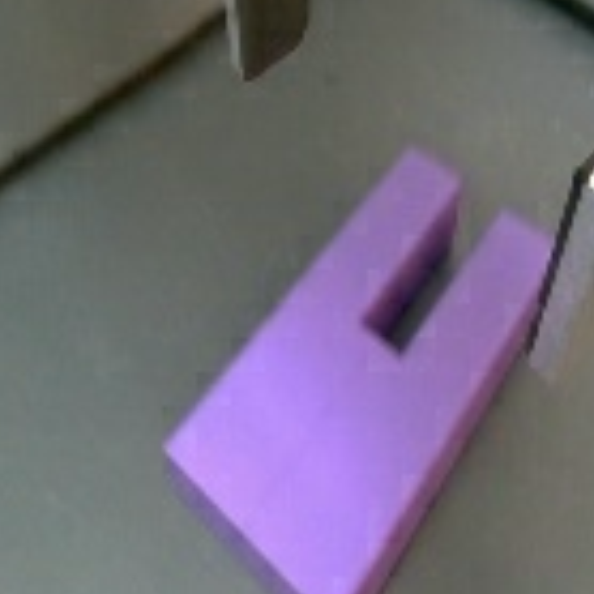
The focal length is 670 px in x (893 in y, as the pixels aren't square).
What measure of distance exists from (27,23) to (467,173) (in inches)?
5.98

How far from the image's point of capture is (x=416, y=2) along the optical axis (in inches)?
10.80

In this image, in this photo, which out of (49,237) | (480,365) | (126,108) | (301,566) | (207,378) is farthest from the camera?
(126,108)

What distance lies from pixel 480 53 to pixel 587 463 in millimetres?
135

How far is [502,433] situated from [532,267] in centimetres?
3.5

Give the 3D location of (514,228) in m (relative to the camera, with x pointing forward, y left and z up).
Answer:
(0.185, -0.062, 0.015)

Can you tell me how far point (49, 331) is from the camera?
204 mm

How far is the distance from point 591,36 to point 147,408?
200mm

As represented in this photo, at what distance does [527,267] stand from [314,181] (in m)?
0.08

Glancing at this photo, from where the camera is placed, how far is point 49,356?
0.20 metres

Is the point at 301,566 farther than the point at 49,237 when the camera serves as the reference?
No

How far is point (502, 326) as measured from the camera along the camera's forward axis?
16.9cm

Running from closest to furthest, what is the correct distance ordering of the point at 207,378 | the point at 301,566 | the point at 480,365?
1. the point at 301,566
2. the point at 480,365
3. the point at 207,378

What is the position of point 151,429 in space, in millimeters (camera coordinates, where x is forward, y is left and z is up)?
(185, 39, -27)

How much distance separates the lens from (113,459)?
0.596ft

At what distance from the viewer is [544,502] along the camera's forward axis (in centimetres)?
16.7

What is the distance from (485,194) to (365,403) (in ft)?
0.29

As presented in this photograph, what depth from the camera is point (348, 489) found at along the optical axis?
151mm

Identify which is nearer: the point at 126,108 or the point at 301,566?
the point at 301,566

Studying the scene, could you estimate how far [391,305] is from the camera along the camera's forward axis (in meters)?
0.19

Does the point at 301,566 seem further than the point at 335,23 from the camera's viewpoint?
No

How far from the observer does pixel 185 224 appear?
0.726ft

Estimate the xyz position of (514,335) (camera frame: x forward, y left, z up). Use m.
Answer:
(0.173, -0.058, -0.008)
